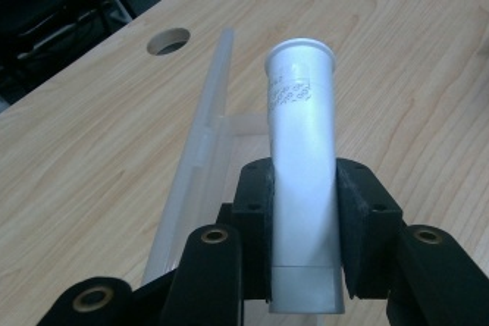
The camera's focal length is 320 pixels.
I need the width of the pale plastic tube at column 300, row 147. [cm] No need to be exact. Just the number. 2
